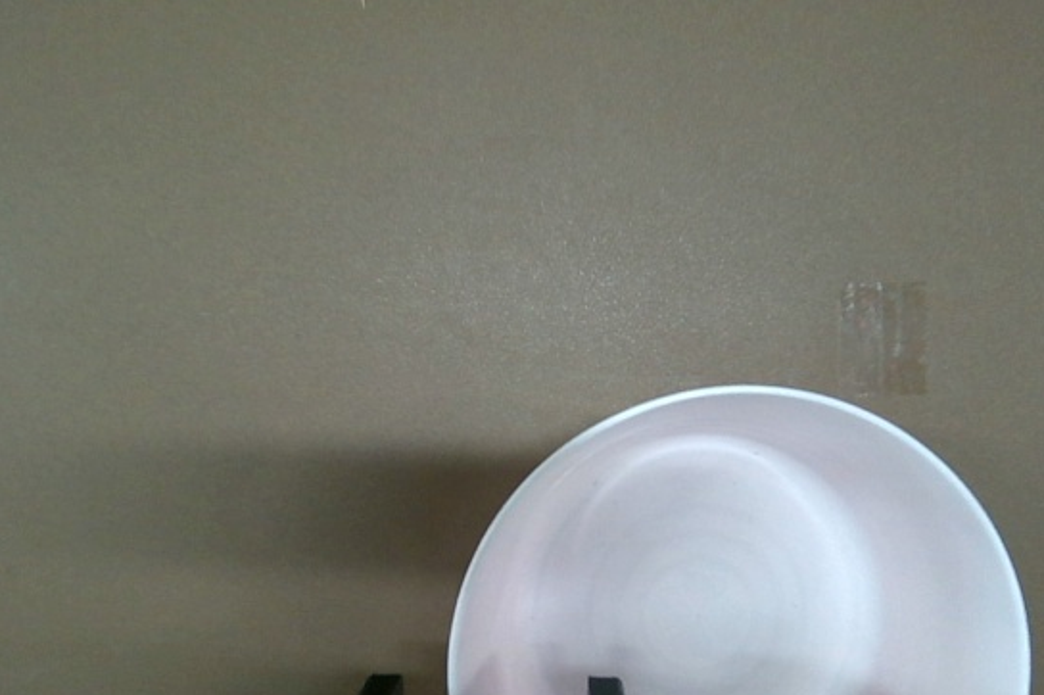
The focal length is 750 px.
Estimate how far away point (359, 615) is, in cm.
19.5
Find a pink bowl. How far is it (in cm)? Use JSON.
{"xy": [745, 621], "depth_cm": 19.4}
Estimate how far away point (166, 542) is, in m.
0.194
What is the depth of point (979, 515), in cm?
15.1
